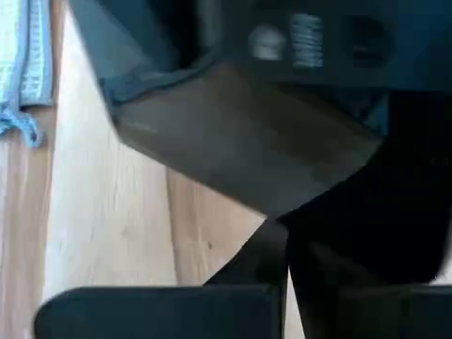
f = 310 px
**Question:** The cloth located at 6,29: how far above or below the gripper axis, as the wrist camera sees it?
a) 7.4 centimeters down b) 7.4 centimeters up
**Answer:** b)

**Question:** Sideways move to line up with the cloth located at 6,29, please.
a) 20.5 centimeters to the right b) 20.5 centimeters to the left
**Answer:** b)

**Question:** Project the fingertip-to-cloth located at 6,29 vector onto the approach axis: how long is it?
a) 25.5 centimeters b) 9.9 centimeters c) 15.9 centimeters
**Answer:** c)

